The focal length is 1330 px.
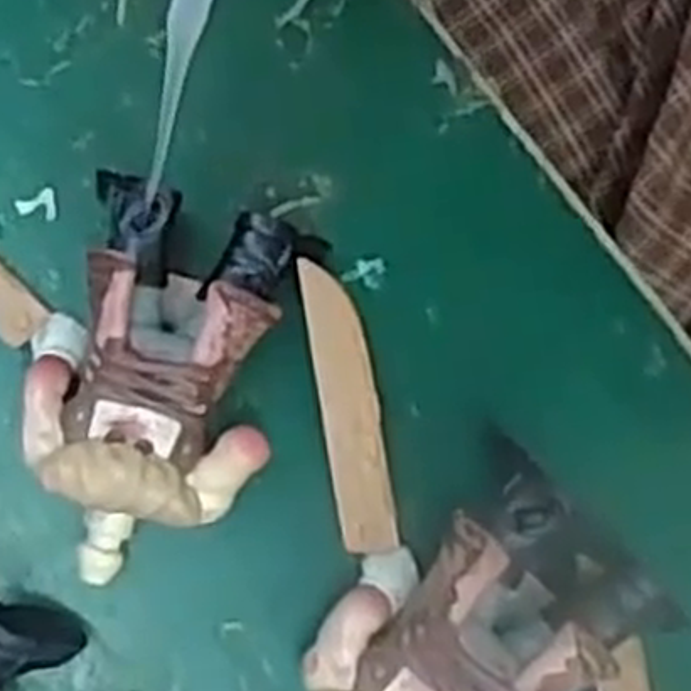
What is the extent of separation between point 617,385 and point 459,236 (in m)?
0.04

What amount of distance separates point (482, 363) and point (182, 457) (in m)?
0.05

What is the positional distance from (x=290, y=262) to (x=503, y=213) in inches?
1.60

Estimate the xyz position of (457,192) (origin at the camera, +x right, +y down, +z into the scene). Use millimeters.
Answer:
(19, -26, 227)

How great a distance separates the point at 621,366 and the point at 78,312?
3.50 inches

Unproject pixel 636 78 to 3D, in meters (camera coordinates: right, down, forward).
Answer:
(0.079, -0.074, 0.376)

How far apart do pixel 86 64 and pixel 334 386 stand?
0.226 ft

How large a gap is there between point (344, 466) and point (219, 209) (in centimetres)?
4.7

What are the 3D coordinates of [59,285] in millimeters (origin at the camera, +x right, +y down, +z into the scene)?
(-47, -10, 216)

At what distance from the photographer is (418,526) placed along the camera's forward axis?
0.22 meters

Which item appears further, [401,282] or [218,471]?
[401,282]

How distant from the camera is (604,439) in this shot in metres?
0.23

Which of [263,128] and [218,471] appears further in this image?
[263,128]

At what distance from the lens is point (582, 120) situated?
0.38 metres

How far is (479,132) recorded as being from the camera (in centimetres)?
22.8

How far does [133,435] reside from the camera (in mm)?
200

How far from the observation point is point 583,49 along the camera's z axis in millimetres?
370

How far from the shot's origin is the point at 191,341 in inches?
7.96

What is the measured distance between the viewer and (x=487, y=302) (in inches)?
8.94

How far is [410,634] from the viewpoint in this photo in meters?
0.20
